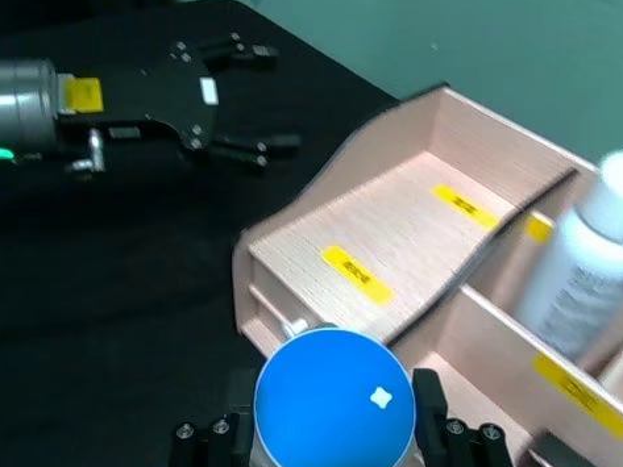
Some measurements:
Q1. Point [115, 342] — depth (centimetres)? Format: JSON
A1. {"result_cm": 36}

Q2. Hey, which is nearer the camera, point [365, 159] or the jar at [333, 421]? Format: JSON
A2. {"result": "jar at [333, 421]"}

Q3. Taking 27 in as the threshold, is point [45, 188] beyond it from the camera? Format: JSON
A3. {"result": false}

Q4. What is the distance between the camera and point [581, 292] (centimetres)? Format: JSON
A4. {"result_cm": 24}

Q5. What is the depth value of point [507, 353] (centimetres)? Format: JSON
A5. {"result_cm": 27}

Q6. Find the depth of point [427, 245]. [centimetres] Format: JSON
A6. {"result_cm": 33}

